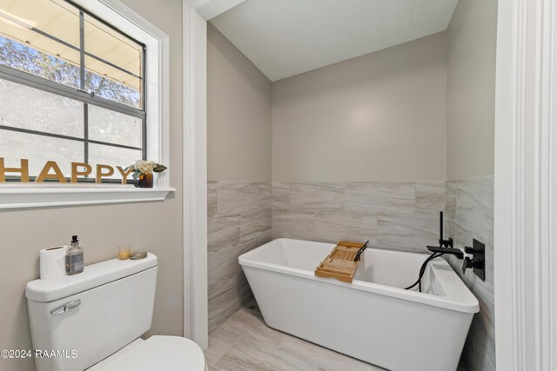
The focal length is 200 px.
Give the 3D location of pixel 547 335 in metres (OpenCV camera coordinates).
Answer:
(0.73, 0.41, 0.55)

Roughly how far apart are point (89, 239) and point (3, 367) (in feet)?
1.67

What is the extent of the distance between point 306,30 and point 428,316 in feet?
7.51

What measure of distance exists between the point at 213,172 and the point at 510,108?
1.72 m

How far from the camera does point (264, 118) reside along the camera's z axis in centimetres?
248

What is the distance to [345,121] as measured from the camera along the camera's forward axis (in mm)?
2225

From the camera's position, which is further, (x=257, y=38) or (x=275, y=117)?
(x=275, y=117)

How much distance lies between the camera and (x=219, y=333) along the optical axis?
1.73m

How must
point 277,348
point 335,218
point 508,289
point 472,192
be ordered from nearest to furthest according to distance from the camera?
point 508,289 → point 472,192 → point 277,348 → point 335,218

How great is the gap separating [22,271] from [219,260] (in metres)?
1.16

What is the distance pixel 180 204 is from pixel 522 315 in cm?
167

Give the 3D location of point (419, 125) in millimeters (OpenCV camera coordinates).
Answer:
(1324, -562, 1915)

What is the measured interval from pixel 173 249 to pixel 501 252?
1657 mm

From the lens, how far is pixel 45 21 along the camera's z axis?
102 centimetres

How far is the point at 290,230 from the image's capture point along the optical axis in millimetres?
2510

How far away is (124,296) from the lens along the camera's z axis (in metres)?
1.01

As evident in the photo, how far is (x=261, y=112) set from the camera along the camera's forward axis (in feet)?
7.98

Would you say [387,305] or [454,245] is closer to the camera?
[387,305]

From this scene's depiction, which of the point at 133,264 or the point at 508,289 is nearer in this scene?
the point at 508,289

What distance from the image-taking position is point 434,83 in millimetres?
1855

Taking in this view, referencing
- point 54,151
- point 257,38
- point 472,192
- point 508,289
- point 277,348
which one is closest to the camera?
point 508,289

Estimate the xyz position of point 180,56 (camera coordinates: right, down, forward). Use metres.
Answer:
(-0.69, -0.91, 1.44)

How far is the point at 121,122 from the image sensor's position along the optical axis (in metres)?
1.28
